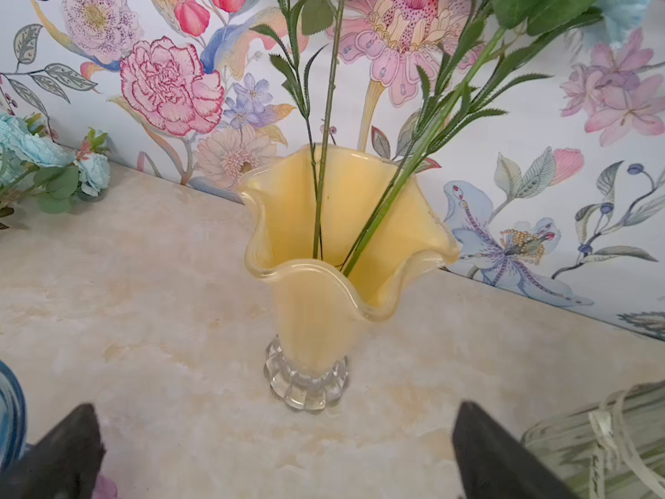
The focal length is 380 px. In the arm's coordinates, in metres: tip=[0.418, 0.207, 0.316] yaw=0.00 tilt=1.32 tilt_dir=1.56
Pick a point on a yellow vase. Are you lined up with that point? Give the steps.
Yellow vase: pixel (328, 306)
Where the gripper would land if it went straight down: below the image
Error right in the image ≈ 0.036 m
Error up in the image ≈ 0.106 m
Image right, in the arm's axes = (cos(yaw), sin(yaw)) = (cos(0.00), sin(0.00)) = (1.000, 0.000)
Image up, in the arm's axes = (-sin(yaw), cos(yaw)) = (0.000, 1.000)
Move = error right · image right + error up · image up = 0.036 · (1.000, 0.000) + 0.106 · (0.000, 1.000) = (0.036, 0.106) m
New position = tip + move = (0.418, 0.207) + (0.036, 0.106) = (0.454, 0.313) m
Distance to move = √(0.036² + 0.106²) = 0.112 m
Lined up (within 0.02 m)? 0.112 ≥ 0.02, so no
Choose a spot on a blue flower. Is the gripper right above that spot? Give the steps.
Blue flower: pixel (626, 0)
Where the gripper would land if it went straight down: below the image
Error right in the image ≈ 0.192 m
Error up in the image ≈ 0.197 m
Image right, in the arm's axes = (cos(yaw), sin(yaw)) = (cos(0.00), sin(0.00)) = (1.000, 0.000)
Image up, in the arm's axes = (-sin(yaw), cos(yaw)) = (0.000, 1.000)
Move = error right · image right + error up · image up = 0.192 · (1.000, 0.000) + 0.197 · (0.000, 1.000) = (0.192, 0.197) m
New position = tip + move = (0.418, 0.207) + (0.192, 0.197) = (0.610, 0.404) m
Distance to move = √(0.192² + 0.197²) = 0.275 m
Lined up (within 0.02 m)? 0.275 ≥ 0.02, so no
